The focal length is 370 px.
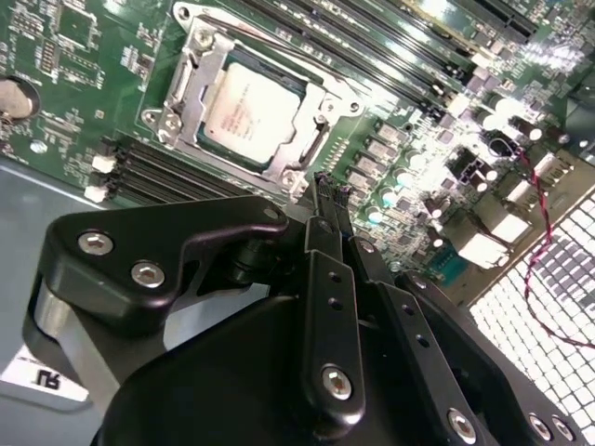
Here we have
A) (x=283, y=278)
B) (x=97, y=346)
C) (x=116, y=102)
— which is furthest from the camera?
(x=116, y=102)

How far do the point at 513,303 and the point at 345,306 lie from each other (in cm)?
15.1

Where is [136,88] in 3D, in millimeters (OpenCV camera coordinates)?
(-83, -68, 190)

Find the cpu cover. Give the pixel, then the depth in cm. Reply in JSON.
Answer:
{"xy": [201, 72], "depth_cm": 18.0}

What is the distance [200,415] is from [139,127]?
0.18 metres

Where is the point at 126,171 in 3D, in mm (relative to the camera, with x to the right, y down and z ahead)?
(-97, -28, 211)

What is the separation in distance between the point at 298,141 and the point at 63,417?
0.514ft

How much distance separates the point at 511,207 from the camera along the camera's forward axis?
202mm

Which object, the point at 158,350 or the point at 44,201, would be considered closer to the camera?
the point at 158,350

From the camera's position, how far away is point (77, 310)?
0.228 ft

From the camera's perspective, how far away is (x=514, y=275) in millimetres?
200

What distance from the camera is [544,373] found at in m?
0.17

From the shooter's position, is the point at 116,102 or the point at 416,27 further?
the point at 116,102

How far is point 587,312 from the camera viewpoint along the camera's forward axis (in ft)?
0.52

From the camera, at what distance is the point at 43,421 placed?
0.13m

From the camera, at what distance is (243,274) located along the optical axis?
11.0 centimetres

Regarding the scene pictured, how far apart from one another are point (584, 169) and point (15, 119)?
29.8cm

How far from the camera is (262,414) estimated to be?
2.42 inches
